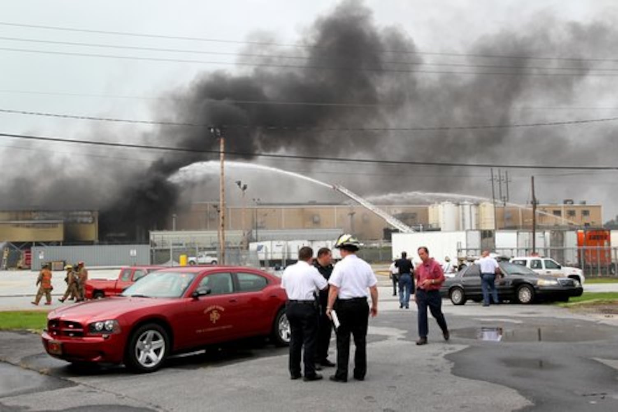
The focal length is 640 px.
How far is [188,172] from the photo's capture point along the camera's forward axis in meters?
76.6

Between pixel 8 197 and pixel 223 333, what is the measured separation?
78590 mm

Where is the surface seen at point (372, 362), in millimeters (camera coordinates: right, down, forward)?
(792, 1939, 7902)

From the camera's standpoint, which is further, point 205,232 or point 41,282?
point 205,232

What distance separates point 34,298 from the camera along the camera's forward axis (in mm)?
25000

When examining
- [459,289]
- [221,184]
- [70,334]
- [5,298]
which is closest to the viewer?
[70,334]

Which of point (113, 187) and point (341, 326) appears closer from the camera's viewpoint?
point (341, 326)

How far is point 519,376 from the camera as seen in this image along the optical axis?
686cm

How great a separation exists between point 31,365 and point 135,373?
1804mm

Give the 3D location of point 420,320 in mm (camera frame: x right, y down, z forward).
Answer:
(1637, 1679, 9352)

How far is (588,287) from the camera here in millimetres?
27078

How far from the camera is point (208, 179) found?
76.8m

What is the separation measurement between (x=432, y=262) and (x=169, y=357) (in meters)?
4.00

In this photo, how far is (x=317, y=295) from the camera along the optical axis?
7.11m

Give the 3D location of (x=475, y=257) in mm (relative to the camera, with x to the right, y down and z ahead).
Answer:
(9561, 2943, 36656)

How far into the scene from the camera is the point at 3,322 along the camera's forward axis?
14.1 metres

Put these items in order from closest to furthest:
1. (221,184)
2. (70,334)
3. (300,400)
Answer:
(300,400)
(70,334)
(221,184)

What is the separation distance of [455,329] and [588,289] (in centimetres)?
1612

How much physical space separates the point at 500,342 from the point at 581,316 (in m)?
5.08

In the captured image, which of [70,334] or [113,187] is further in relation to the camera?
[113,187]

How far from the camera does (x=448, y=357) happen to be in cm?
823

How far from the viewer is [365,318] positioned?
22.5 ft

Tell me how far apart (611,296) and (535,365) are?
13.9 m
